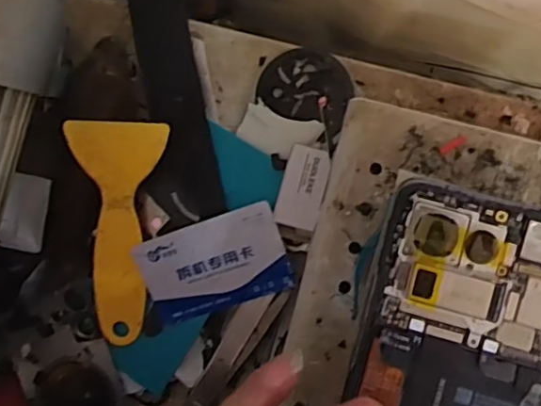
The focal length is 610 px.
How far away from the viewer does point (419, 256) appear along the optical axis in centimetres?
22.4

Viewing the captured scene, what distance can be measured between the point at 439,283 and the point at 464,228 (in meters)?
0.02

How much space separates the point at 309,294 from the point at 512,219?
111mm

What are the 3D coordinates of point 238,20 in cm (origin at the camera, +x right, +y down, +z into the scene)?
(-2.6, -14.9, 49.2)

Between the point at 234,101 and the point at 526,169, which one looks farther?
the point at 234,101

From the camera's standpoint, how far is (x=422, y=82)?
35.5cm

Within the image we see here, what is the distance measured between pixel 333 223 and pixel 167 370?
0.15 metres

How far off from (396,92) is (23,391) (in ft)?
0.99

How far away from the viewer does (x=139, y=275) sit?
0.37 m

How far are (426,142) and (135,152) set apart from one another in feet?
0.55

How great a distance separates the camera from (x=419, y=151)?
0.28 m

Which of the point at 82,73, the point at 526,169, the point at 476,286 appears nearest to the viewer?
the point at 476,286

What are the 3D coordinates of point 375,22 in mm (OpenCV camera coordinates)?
(81, -138, 457)

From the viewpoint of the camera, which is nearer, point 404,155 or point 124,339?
point 404,155

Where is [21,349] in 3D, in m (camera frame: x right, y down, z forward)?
(-0.155, 0.091, 0.390)

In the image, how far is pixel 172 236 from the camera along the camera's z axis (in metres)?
0.36

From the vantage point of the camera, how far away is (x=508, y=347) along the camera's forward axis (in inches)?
8.72

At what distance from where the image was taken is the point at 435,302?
221 mm

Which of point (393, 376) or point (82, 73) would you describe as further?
point (82, 73)

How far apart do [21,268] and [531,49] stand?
1.249 ft

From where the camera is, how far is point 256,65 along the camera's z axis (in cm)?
37.1

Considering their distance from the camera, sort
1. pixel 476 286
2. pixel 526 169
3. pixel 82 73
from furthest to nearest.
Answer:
pixel 82 73 > pixel 526 169 > pixel 476 286

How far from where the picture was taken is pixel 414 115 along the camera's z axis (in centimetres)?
28.3
